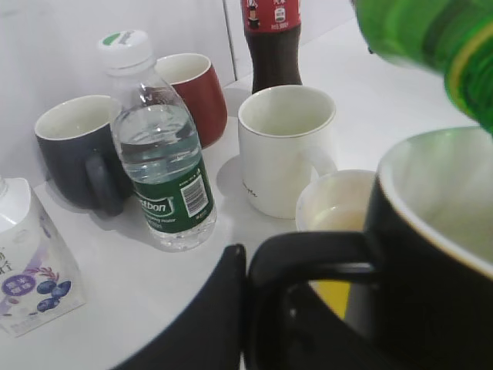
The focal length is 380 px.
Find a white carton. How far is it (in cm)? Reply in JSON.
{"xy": [35, 263], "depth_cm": 25.2}
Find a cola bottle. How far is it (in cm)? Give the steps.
Position in the image: (273, 39)
Edges: (248, 46), (298, 44)
Apparent span = √((298 - 248)² + (46 - 44)²) = 50 px
Real span ≈ 5.3 cm
Depth = focal length · real span / apparent span = 380 · 5.3 / 50 = 40.3 cm
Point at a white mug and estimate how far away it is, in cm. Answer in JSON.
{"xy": [285, 147], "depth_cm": 28.7}
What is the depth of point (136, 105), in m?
0.25
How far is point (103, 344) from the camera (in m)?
0.26
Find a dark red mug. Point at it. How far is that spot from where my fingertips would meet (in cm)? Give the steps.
Where the fingertips would meet: pixel (255, 284), depth ≈ 12.0 cm
Dark red mug: pixel (193, 92), depth ≈ 39.0 cm
Forward = object depth - fingertip depth = 39.0 - 12.0 = 27.0 cm
Right of the fingertips ≈ -5.7 cm
Down from the fingertips ≈ -11.7 cm
Total distance = √(forward² + right² + down²) = √(27.0² + (-5.7)² + (-11.7)²) = 30.0 cm
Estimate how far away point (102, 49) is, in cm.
22.7
